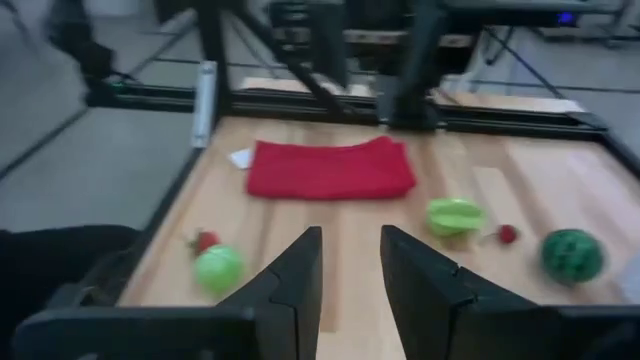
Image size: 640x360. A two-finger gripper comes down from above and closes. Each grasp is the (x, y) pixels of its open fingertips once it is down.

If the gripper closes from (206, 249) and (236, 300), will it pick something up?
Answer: No

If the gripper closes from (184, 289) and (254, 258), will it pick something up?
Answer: Yes

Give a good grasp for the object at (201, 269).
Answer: [[189, 269], [249, 256]]

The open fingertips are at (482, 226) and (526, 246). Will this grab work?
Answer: No

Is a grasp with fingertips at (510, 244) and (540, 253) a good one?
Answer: No

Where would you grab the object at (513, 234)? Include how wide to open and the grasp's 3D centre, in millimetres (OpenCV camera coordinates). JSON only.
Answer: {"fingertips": [[491, 232], [520, 243]], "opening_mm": 36, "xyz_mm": [240, 72, 423]}

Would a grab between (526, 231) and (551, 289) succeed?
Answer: No

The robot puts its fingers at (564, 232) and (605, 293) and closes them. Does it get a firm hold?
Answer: Yes

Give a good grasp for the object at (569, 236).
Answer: [[534, 236], [607, 285]]

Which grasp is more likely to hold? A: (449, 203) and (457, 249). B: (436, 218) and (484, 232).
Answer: A

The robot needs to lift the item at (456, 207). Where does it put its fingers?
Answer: [[420, 219], [484, 225]]

